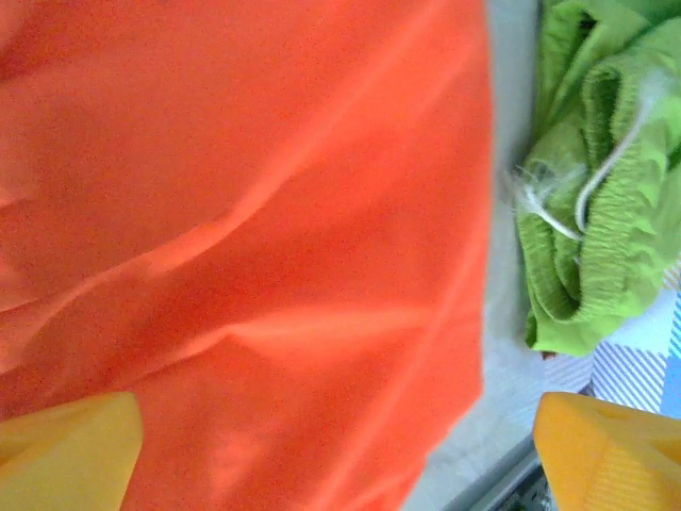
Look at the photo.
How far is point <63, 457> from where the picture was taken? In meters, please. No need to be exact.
Approx. 0.07 meters
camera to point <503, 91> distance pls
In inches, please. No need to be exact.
Approx. 12 inches
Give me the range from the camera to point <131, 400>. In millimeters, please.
Approx. 90 millimeters
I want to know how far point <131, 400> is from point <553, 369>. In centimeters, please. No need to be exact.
Approx. 47 centimeters
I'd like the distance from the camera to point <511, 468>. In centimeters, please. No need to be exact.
Approx. 40 centimeters
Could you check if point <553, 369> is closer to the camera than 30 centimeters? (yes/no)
No
